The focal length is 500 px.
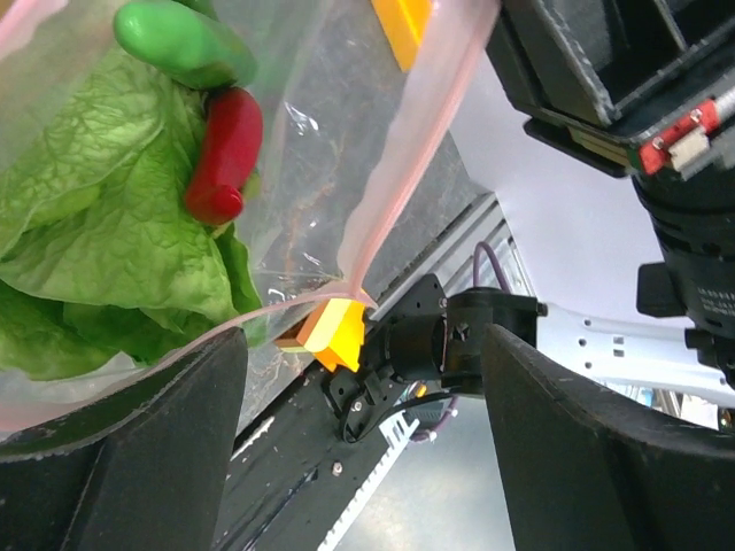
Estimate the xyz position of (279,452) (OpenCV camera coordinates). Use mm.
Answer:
(-68, 138, 385)

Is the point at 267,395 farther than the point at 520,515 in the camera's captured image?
Yes

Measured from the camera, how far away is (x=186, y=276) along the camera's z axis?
133 mm

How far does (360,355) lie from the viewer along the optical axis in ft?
1.48

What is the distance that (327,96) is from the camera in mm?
483

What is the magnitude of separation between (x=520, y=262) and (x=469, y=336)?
0.37 m

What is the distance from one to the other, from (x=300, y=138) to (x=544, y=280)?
45.7 centimetres

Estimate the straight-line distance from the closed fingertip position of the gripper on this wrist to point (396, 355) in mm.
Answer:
318

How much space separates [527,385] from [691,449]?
0.04m

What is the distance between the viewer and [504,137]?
2.106ft

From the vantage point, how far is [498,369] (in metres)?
0.13

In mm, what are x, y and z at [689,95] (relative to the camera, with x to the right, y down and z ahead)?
(72, -40, 111)

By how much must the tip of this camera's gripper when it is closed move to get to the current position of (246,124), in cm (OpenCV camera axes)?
(-3.6, -6.6, 0.5)

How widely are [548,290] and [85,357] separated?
0.70m

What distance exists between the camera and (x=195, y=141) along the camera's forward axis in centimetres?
15.0

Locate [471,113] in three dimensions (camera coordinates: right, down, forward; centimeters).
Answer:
(13.5, -21.1, 64.3)

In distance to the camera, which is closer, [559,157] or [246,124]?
[246,124]

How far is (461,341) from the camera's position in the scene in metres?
0.40

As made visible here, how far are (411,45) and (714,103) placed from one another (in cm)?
50.3

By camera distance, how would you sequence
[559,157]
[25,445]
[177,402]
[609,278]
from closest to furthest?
1. [25,445]
2. [177,402]
3. [559,157]
4. [609,278]

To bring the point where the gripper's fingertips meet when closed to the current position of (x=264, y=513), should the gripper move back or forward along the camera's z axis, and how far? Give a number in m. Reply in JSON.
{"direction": "forward", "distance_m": 0.220}

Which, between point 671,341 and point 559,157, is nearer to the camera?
point 671,341

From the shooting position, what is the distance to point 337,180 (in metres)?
0.48

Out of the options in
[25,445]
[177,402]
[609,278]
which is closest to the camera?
[25,445]

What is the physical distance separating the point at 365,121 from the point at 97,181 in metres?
0.42

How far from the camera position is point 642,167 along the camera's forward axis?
116 mm

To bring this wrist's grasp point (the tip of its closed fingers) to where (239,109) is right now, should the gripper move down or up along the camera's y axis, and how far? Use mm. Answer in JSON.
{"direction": "up", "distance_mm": 71}
